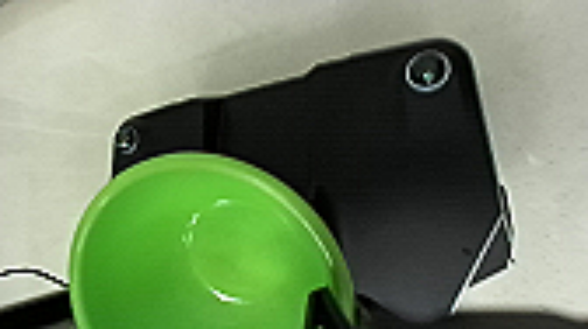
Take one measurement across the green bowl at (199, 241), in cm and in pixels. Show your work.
True size ~ 13.0 cm
Endpoints: (75, 241), (330, 241)
Apparent size = 330 - 75 = 255 px
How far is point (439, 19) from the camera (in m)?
0.675
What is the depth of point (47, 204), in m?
1.153
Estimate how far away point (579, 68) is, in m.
0.581
